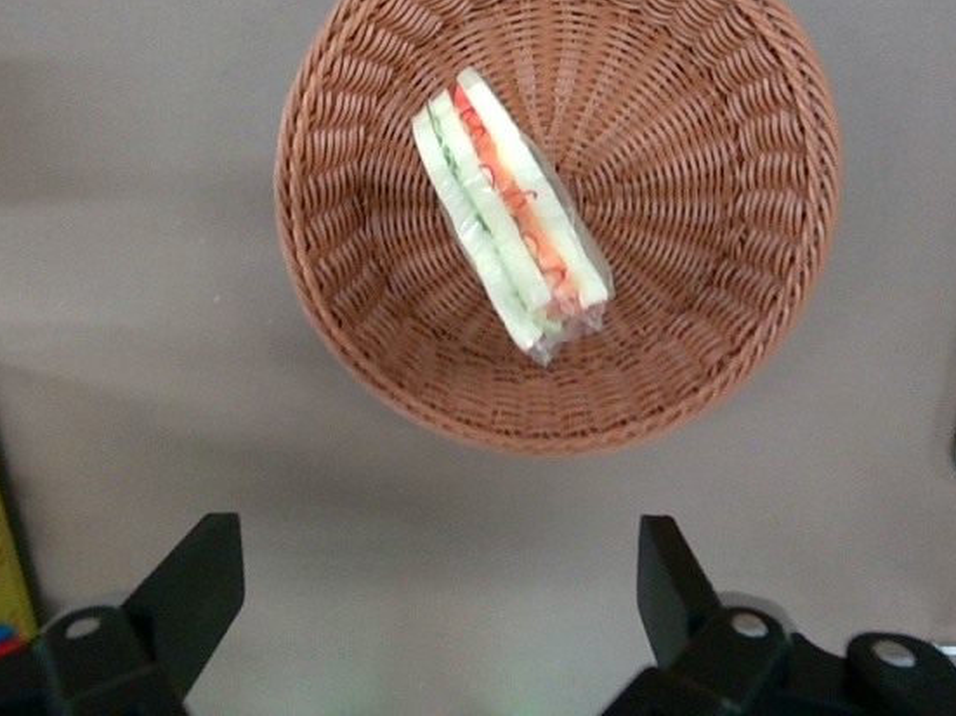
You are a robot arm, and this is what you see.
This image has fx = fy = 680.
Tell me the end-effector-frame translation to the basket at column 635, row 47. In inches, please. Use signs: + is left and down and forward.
(-3.5, -6.2, +8.9)

